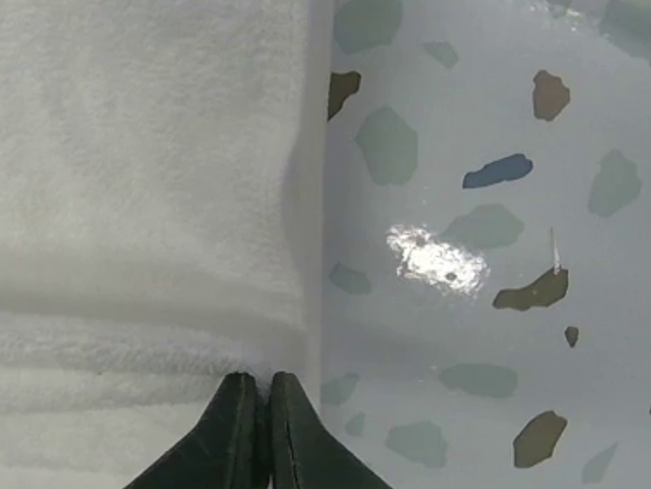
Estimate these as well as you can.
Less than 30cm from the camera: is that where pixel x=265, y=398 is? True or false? true
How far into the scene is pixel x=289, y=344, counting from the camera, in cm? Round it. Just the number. 17
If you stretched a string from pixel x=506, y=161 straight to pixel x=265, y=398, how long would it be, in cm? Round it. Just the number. 8
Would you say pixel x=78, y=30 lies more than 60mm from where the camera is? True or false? true
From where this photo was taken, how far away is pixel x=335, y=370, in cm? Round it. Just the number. 19
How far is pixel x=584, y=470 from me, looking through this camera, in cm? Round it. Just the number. 20
